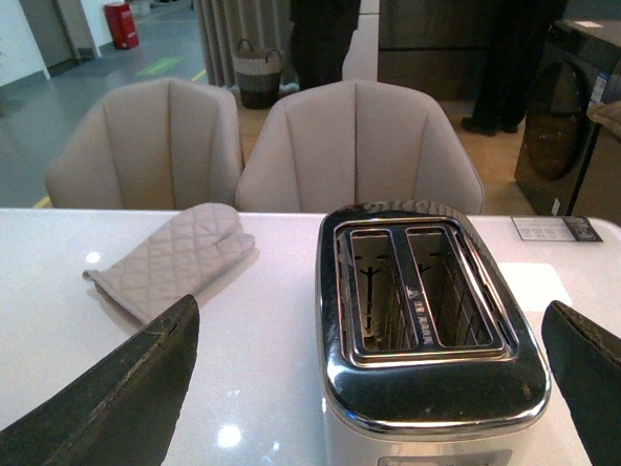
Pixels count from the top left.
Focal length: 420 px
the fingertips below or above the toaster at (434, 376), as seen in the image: above
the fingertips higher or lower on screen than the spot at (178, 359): higher
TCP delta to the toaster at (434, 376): 55mm right, 151mm down, 105mm forward
